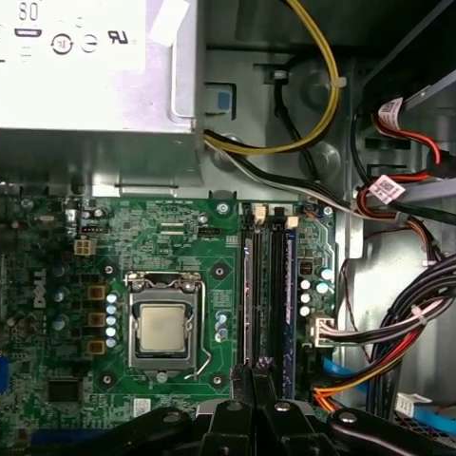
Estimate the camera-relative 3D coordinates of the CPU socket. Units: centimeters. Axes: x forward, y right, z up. (25.3, -4.1, -4.5)
